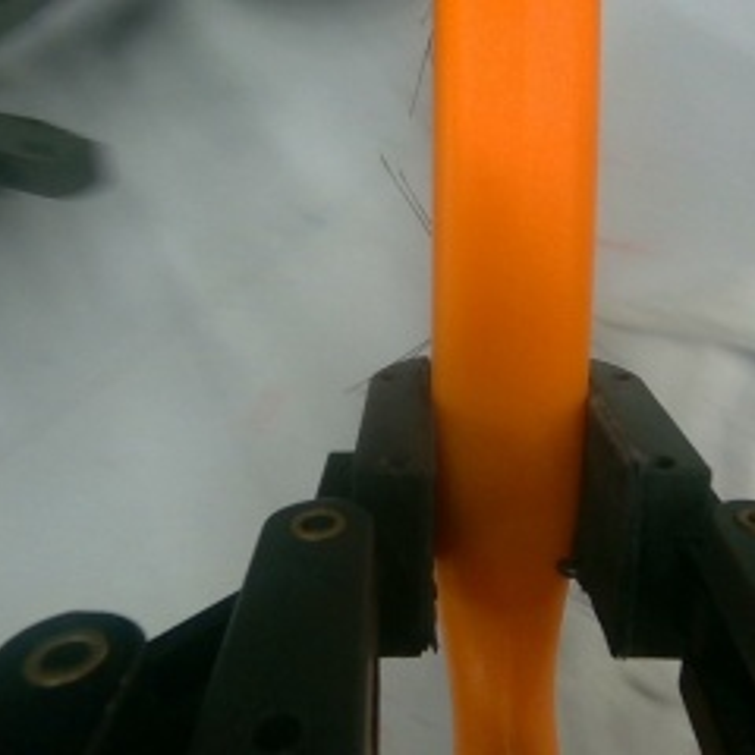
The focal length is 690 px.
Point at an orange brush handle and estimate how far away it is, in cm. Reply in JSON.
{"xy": [517, 45], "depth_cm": 8.3}
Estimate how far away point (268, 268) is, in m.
0.198
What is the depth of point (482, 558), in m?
0.094
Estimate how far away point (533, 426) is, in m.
0.091
